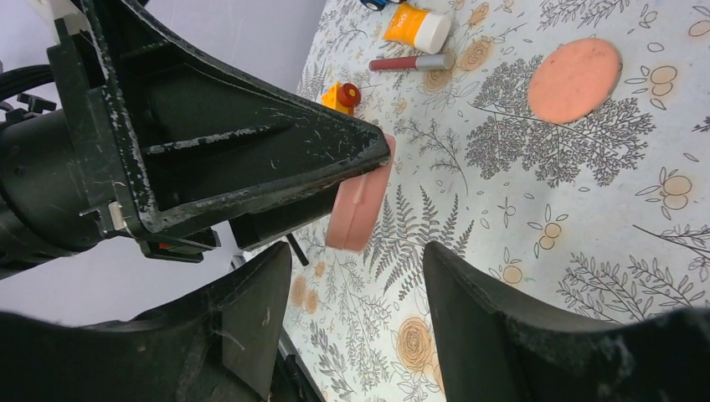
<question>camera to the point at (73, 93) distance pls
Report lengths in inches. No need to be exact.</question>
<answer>That's 5 in.</answer>
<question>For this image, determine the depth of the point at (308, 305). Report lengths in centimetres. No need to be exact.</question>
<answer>43 cm, roughly.</answer>
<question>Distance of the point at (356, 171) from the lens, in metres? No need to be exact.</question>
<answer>About 0.13 m from the camera.</answer>
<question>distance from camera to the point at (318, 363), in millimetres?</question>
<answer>Close to 380 mm.</answer>
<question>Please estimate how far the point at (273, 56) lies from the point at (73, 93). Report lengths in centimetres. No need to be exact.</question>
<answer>That's roughly 59 cm.</answer>
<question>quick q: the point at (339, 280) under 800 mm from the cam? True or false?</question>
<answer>True.</answer>
